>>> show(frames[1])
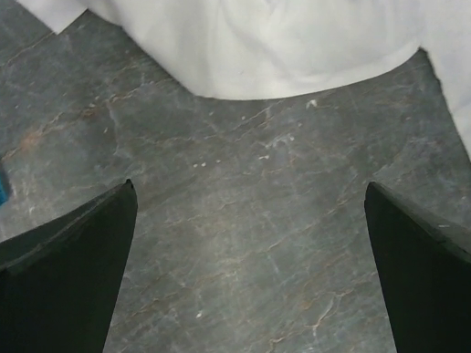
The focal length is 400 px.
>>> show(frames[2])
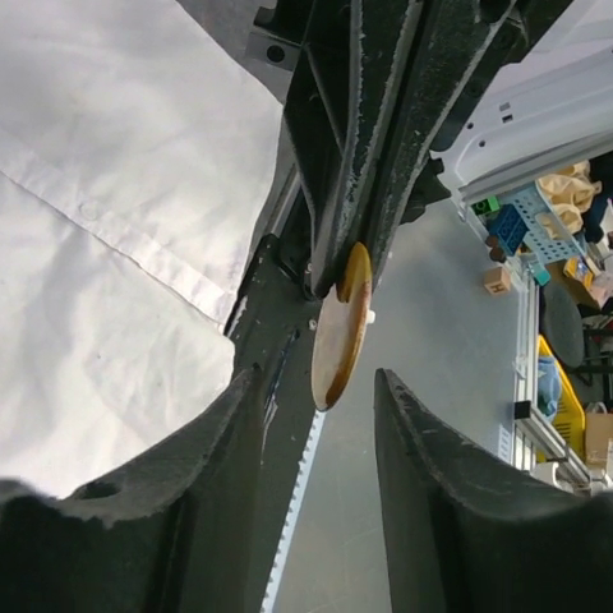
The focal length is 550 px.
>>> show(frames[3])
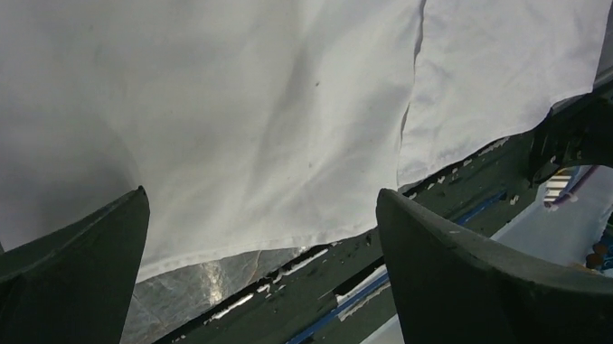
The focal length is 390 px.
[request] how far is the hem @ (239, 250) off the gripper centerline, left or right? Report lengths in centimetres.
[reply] 1.2 cm to the left.
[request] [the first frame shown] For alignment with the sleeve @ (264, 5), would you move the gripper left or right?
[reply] Right.
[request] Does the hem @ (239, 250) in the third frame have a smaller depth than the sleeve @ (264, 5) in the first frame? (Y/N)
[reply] Y.
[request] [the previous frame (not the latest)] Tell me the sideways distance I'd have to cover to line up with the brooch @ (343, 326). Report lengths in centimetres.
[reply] 0.6 cm to the right.
